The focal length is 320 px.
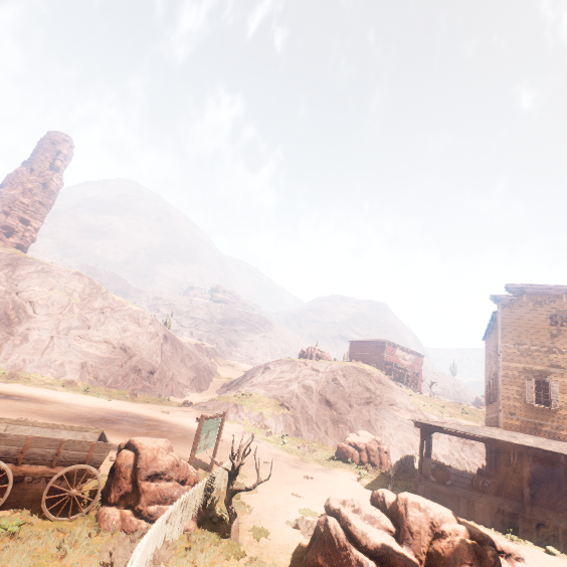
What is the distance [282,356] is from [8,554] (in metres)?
67.8

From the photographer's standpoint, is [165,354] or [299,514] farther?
[165,354]

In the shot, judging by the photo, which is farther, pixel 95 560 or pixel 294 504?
pixel 294 504

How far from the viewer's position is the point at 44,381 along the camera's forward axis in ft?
93.6

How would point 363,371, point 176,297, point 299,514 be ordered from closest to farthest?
1. point 299,514
2. point 363,371
3. point 176,297

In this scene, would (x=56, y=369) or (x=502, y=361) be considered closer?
(x=502, y=361)

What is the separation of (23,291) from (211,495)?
3951 centimetres

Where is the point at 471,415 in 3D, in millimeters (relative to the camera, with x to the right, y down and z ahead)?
(22502, 15758, 38636)

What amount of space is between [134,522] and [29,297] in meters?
38.8

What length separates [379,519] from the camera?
7.25 meters

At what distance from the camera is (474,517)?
14.4m

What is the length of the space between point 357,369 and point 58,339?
31.9m

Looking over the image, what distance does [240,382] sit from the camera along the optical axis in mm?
40391

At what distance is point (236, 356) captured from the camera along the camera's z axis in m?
66.1

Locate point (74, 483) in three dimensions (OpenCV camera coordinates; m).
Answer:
(-4.85, 4.64, 7.64)

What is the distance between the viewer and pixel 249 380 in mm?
39463

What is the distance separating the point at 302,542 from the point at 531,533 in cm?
1143

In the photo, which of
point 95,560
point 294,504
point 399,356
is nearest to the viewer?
point 95,560

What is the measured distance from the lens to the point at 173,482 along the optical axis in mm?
8440

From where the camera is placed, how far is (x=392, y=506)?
24.8 feet

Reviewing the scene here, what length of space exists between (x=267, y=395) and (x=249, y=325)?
4164 cm

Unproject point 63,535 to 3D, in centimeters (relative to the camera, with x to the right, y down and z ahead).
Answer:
(-461, 528, 692)

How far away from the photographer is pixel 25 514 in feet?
23.5
